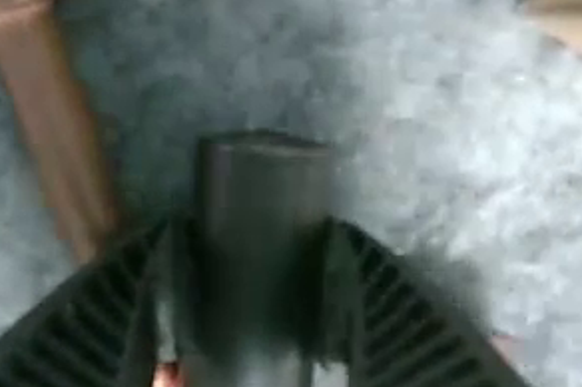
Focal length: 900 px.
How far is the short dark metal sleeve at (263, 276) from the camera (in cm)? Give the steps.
Physical size ≈ 1.8 cm
Endpoints: (182, 270), (319, 281)
Apparent size = √((319 − 182)² + (281 − 270)²) = 137 px
Distance = focal length × physical size / apparent size = 900 × 1.8 / 137 = 11.8 cm
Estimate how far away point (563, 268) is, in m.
0.129
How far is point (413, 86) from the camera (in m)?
0.126
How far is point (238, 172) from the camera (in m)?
0.109
